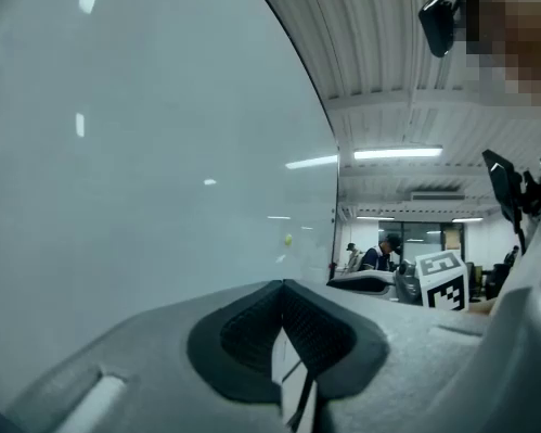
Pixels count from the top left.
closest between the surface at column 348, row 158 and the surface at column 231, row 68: The surface at column 231, row 68.
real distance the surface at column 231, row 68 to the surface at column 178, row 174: 6.2 inches.
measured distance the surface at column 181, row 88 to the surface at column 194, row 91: 0.6 inches.
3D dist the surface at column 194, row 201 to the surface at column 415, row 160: 135.1 inches.
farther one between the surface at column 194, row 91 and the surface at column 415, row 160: The surface at column 415, row 160.
